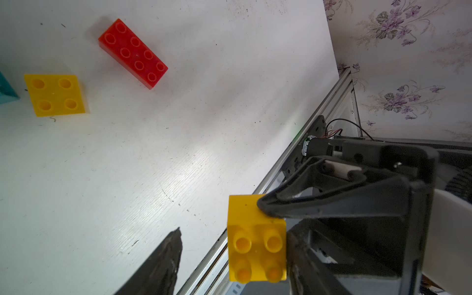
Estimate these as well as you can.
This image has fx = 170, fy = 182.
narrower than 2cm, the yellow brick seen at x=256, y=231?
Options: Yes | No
No

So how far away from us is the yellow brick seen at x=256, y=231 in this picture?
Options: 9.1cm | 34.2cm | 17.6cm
9.1cm

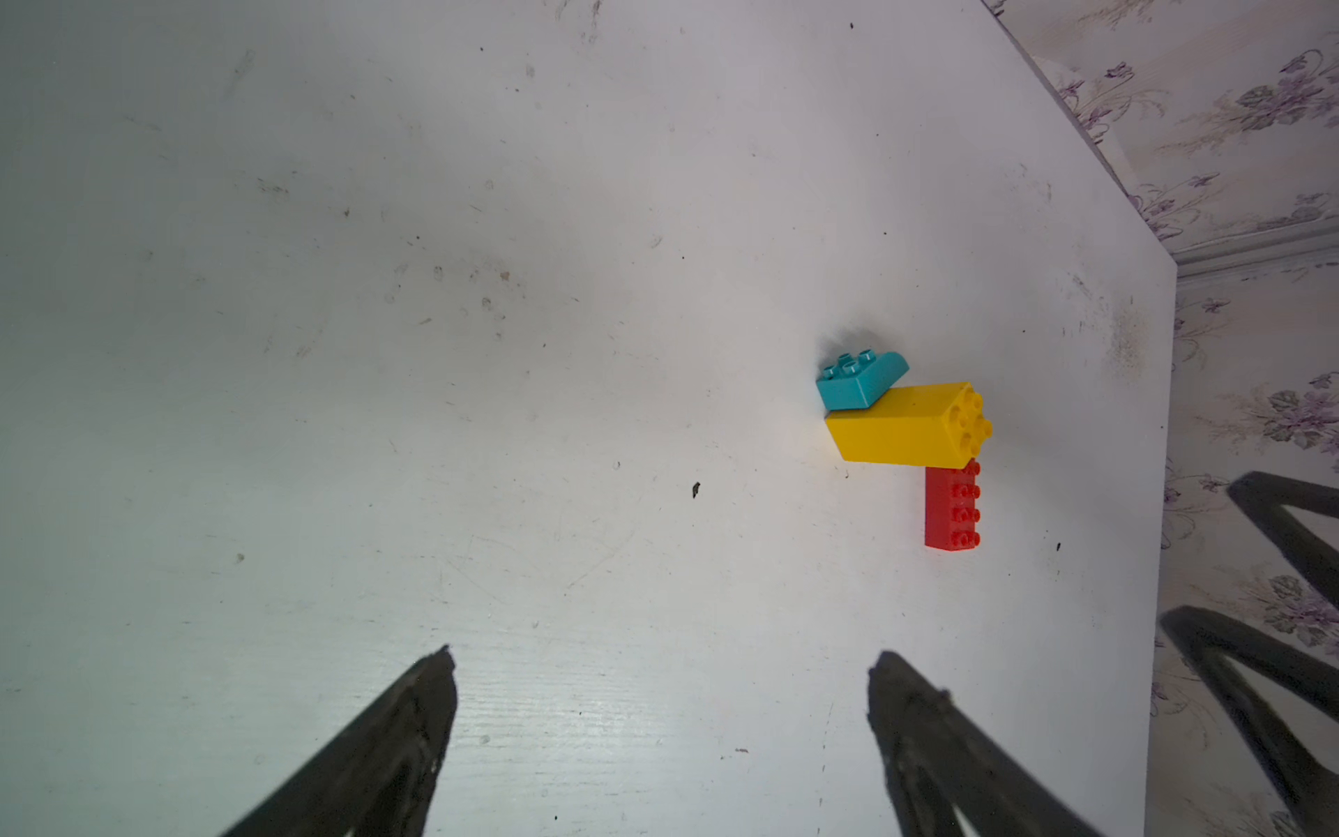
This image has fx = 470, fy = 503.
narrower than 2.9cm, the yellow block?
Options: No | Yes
No

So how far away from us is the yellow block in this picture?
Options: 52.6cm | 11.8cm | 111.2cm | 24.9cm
24.9cm

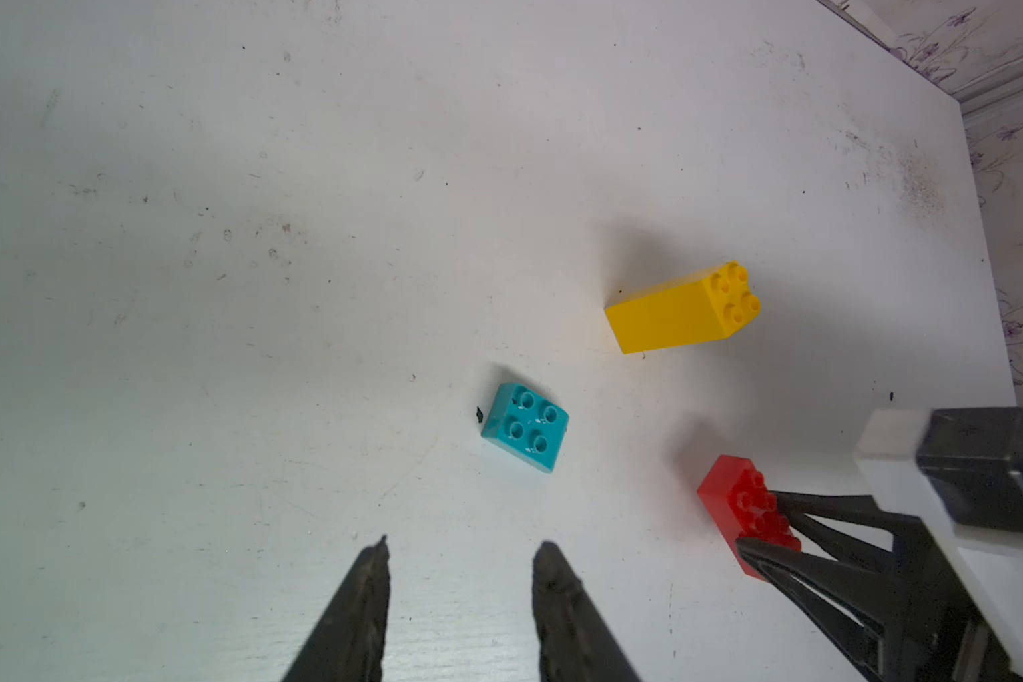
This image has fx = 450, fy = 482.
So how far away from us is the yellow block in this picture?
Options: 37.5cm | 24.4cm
24.4cm

